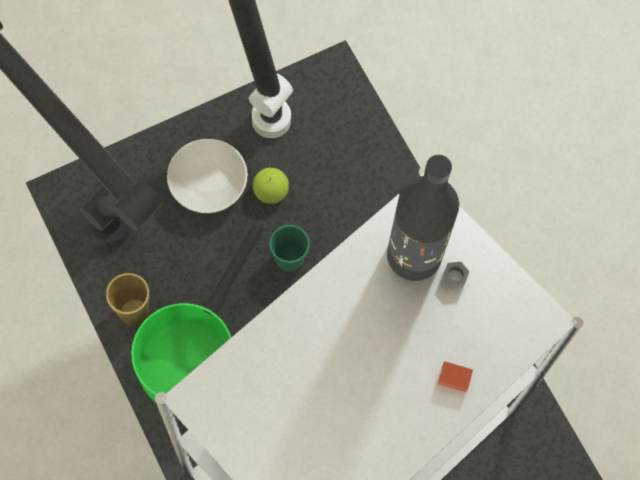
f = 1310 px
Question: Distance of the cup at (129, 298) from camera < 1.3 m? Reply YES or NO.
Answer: NO

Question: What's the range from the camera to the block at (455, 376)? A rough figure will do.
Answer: 1.7 m

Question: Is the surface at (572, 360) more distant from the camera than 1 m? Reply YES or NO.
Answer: YES

